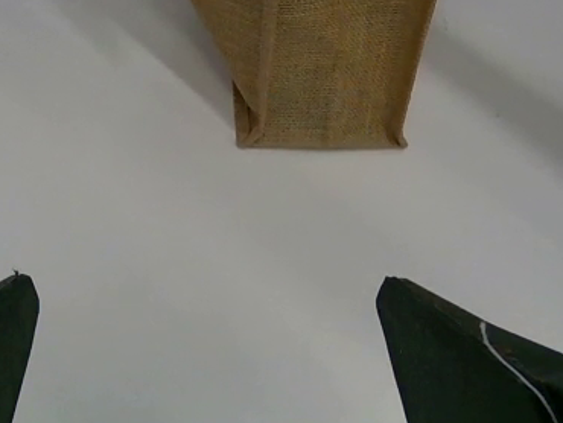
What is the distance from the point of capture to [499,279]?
0.466 m

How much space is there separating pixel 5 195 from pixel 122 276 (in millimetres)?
113

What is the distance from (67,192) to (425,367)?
370 mm

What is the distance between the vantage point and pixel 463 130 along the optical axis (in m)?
0.551

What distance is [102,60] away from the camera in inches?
20.61

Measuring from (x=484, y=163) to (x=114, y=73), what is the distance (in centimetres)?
33.3

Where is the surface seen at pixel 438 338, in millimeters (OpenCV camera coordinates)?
(30, 24, 117)

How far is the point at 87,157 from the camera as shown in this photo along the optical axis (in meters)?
0.460

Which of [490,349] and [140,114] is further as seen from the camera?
[140,114]

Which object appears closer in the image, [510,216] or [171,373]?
[171,373]

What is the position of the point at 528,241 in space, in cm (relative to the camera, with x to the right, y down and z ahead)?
(19.5, 2.4, 49.2)

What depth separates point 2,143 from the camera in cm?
45.2

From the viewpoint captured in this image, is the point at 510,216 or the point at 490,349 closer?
the point at 490,349

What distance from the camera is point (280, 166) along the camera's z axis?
49.0cm

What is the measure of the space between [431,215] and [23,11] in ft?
1.365

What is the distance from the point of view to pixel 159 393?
36.8cm

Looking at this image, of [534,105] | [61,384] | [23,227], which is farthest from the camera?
[534,105]

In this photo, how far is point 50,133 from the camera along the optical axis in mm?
467

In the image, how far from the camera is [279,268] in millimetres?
435

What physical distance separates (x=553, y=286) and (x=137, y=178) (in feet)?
1.079

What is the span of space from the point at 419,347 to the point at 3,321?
0.088 m

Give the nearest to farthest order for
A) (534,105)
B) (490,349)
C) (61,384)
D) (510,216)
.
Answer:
1. (490,349)
2. (61,384)
3. (510,216)
4. (534,105)

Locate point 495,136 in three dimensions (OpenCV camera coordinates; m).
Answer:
(0.190, -0.067, 0.554)
